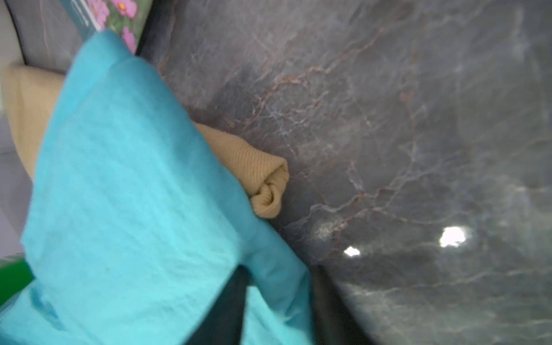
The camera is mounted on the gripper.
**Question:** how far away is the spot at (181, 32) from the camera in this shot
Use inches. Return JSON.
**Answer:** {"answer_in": 3.7}

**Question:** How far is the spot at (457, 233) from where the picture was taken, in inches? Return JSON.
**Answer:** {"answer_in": 2.6}

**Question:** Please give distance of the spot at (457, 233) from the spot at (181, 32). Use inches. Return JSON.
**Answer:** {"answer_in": 5.5}

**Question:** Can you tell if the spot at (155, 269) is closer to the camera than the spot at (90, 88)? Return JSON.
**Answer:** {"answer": false}

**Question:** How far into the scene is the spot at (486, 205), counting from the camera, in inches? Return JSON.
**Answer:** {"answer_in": 2.4}

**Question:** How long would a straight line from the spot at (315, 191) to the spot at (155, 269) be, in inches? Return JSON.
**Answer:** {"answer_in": 3.5}

